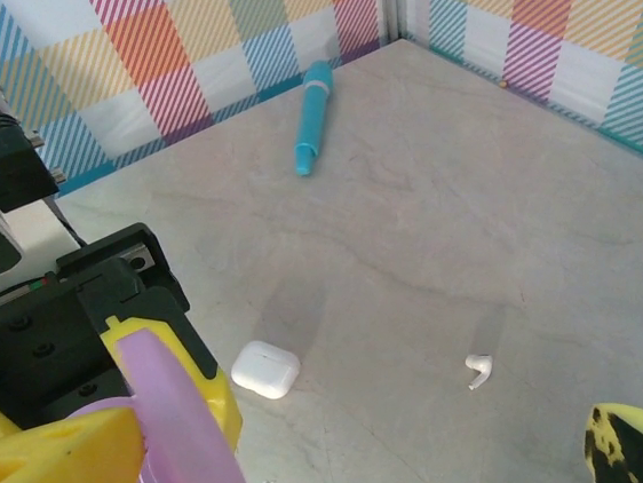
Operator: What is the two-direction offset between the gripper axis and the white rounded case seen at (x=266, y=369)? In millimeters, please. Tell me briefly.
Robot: Go 82 mm to the left and 190 mm down.
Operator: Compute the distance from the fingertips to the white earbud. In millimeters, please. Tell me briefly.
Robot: 320 mm, roughly.
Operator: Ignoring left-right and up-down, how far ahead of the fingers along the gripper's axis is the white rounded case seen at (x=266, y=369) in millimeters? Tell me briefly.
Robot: 247 mm or so.
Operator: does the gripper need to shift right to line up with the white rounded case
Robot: No.
